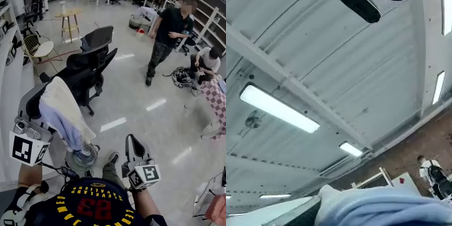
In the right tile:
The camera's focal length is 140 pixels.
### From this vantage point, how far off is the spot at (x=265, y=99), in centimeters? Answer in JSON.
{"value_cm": 135.0}

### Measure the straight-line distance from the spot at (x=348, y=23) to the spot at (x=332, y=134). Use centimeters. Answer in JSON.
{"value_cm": 227.5}

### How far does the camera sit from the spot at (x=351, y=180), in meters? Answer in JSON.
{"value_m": 4.805}

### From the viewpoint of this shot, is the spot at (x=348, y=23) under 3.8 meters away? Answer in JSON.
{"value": true}

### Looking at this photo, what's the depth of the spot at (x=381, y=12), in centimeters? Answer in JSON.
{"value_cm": 161.2}

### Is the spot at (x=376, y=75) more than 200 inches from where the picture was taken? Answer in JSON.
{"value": false}

